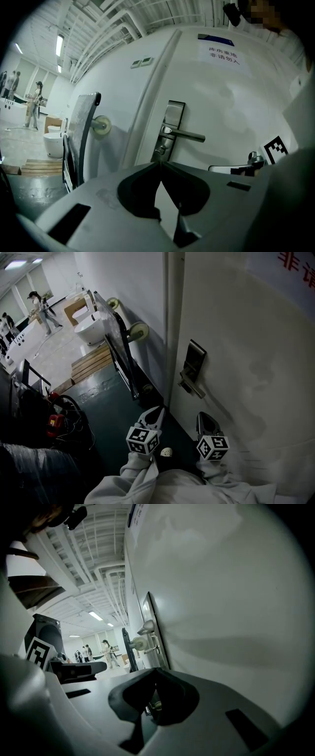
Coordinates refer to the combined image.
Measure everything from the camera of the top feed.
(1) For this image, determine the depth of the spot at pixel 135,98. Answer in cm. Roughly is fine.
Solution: 42cm
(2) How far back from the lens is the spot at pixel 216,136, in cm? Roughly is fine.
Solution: 22cm
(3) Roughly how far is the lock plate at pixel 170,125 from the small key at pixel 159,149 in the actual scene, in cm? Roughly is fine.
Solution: 10cm
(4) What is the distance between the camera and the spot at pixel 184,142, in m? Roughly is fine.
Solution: 0.26m
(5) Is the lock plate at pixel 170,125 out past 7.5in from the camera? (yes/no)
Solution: yes
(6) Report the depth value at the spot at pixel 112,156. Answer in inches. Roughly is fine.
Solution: 16in
